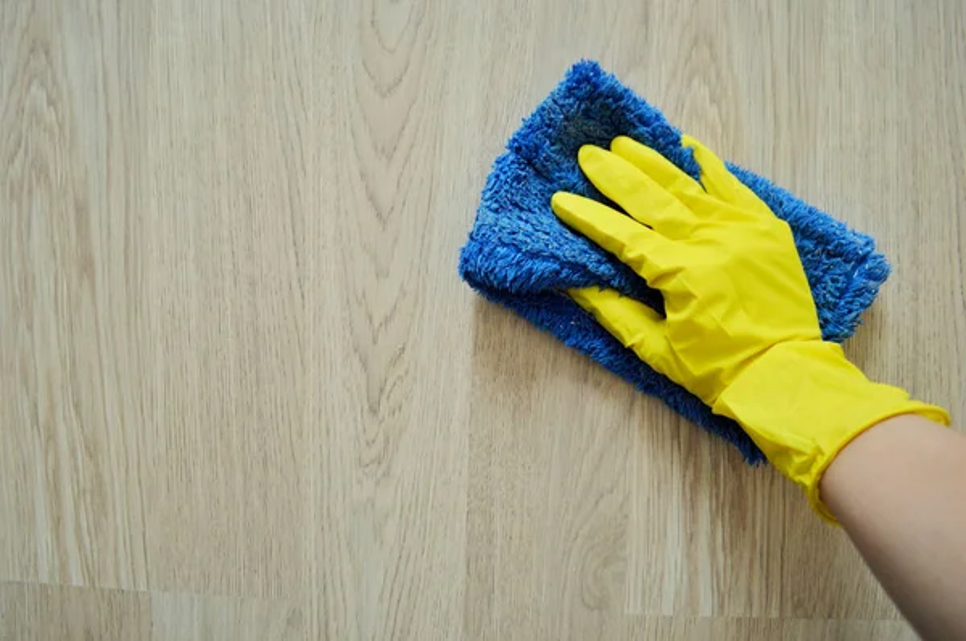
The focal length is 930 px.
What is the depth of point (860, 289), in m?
0.561
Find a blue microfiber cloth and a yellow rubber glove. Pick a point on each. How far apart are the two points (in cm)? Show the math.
Blue microfiber cloth: at (565, 258), depth ≈ 55.5 cm
Yellow rubber glove: at (726, 306), depth ≈ 53.7 cm
Offset in the image plane ≈ 9.6 cm
Depth offset = 55.5 − 53.7 = 1.8 cm
Straight-line distance = √(offset in the image plane² + depth offset²) = √(9.6² + 1.8²) = 9.8 cm
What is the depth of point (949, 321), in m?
0.583
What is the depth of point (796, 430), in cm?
51.6
